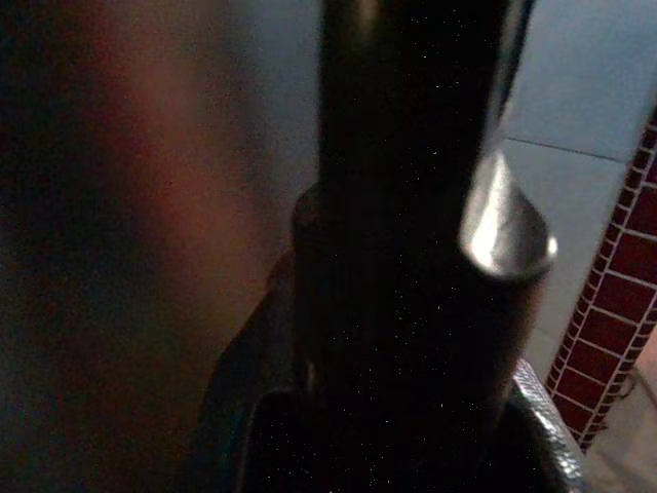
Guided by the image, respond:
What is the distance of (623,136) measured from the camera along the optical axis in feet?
1.30

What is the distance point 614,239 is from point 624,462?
2.319 feet

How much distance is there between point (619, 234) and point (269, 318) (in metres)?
0.47

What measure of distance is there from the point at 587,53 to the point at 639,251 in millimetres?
198

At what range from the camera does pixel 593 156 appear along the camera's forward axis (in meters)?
0.42

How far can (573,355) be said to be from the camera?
0.52 metres

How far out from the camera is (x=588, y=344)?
49.7 centimetres

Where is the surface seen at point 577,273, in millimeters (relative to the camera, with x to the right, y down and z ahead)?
(279, 32, 481)

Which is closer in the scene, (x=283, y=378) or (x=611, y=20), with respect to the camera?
(x=283, y=378)

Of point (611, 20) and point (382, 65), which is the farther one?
point (611, 20)

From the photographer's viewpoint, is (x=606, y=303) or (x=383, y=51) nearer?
(x=383, y=51)

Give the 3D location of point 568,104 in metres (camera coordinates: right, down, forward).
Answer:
(0.234, -0.141, 0.419)

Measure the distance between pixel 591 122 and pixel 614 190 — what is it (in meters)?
0.07

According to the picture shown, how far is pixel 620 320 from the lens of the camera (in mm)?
458

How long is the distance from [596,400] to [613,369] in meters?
0.06

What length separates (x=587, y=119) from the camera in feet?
1.35

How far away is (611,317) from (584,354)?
66 mm

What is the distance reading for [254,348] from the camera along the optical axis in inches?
2.54

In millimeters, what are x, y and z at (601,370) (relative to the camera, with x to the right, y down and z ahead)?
(315, 146, 496)

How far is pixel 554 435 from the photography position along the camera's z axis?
57mm

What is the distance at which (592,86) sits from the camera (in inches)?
15.62
